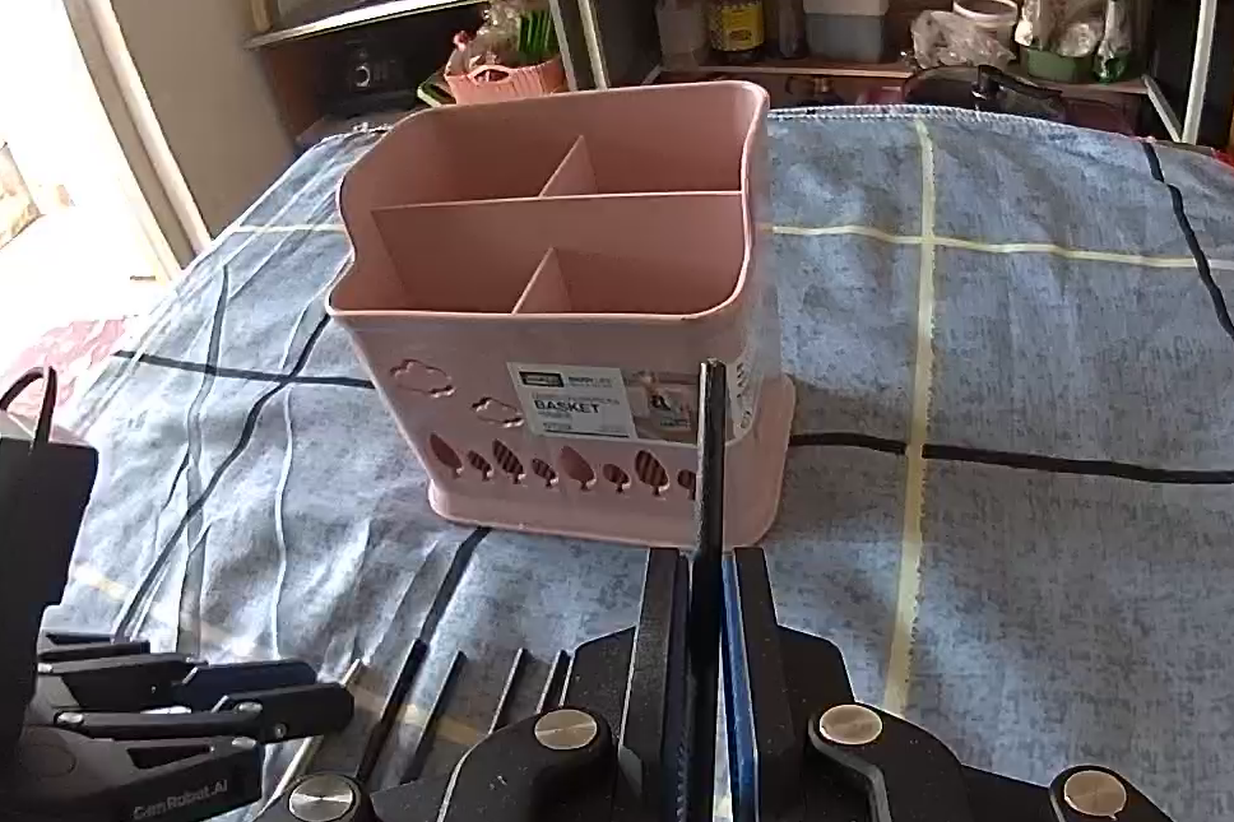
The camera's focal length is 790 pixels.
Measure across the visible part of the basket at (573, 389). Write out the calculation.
Actual span ~ 16.8 cm
Edge pixels: (540, 101), (574, 535)
Span in the image = sqrt((574 - 540)**2 + (535 - 101)**2) = 435 px
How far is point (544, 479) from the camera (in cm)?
29.2
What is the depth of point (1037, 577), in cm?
25.1
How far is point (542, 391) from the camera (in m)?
0.25
